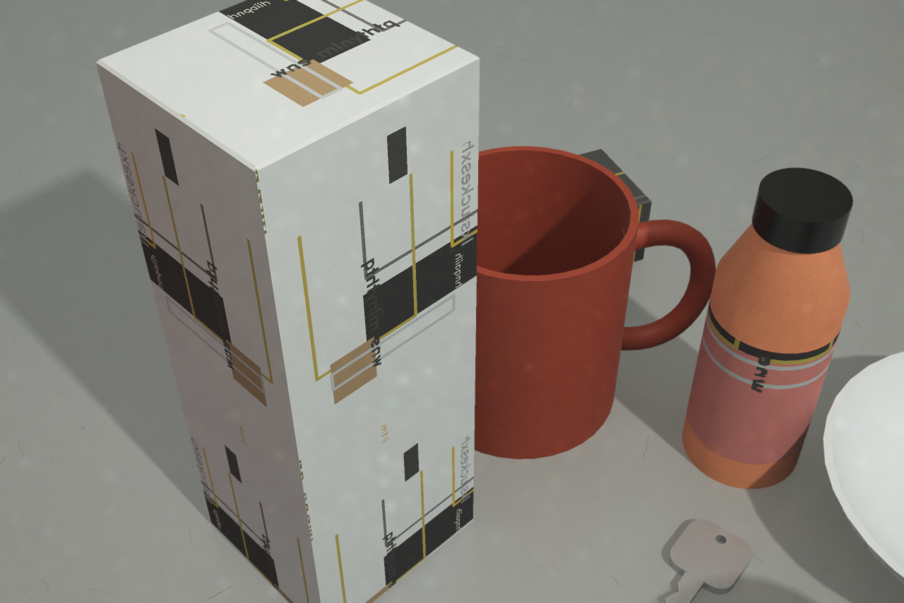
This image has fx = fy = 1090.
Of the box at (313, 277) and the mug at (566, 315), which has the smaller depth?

It looks like the box is nearer.

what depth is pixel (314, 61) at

Close to 27.9cm.

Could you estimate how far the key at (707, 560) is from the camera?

Looks like 39.6cm.

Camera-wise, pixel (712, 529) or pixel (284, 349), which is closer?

The closer one is pixel (284, 349).

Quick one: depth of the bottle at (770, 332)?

Its depth is about 37.0cm.

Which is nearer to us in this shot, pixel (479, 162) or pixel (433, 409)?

Pixel (433, 409) is in front.

